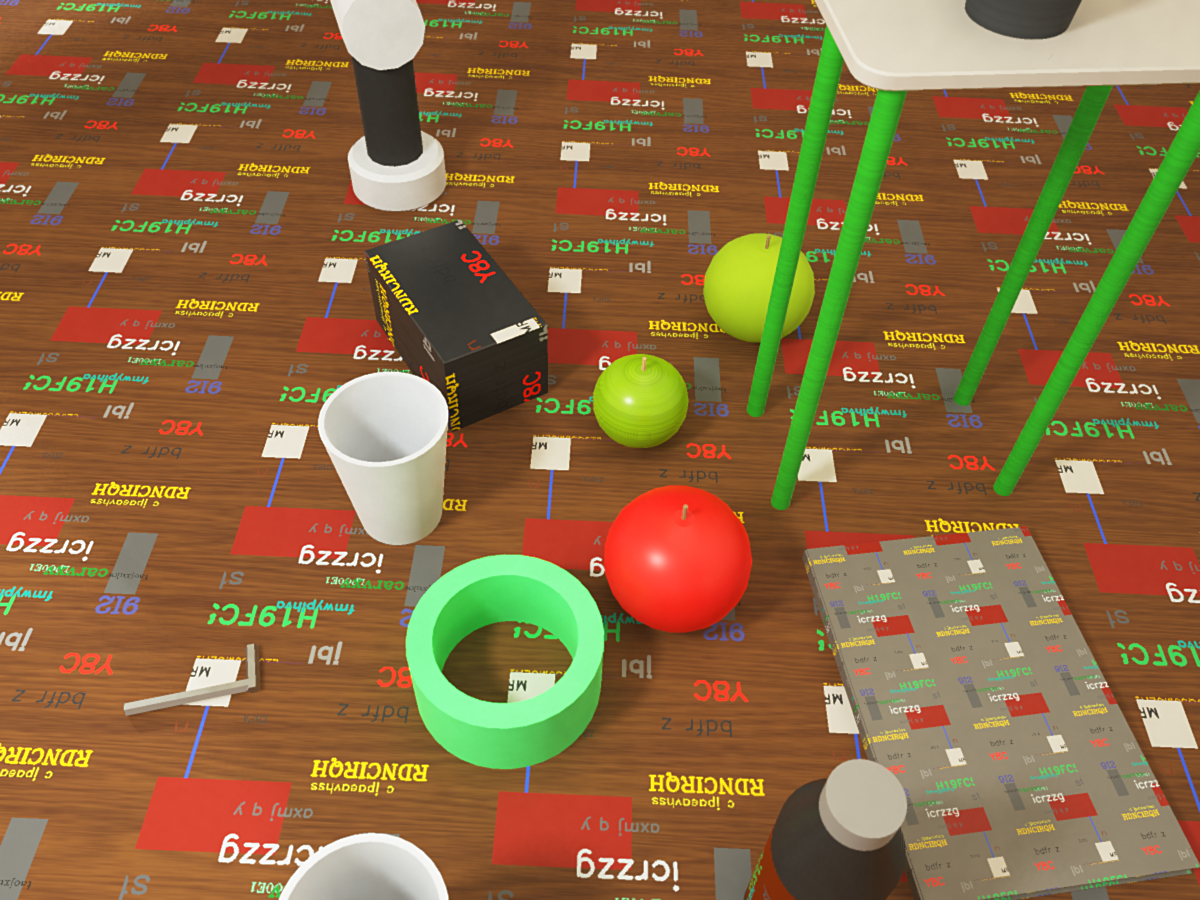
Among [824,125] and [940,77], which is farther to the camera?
[824,125]

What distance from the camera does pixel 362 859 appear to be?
412mm

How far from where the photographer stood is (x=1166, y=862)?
50.2 centimetres

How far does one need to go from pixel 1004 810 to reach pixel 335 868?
330 millimetres

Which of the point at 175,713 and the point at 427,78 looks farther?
the point at 427,78

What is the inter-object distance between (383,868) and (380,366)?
0.39m

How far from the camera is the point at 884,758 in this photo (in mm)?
533

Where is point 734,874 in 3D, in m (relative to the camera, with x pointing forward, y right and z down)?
(0.502, 0.066, 0.209)

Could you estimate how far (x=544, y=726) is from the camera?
506 mm

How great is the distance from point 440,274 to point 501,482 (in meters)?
0.15

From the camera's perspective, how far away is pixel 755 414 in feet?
2.30

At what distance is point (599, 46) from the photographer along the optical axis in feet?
3.36

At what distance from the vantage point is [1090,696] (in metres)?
0.56

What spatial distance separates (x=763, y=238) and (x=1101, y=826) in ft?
1.37

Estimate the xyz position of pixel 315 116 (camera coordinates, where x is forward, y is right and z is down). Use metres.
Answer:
(0.926, -0.258, -0.303)

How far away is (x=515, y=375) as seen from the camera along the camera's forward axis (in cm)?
67.8

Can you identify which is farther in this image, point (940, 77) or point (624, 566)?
point (624, 566)
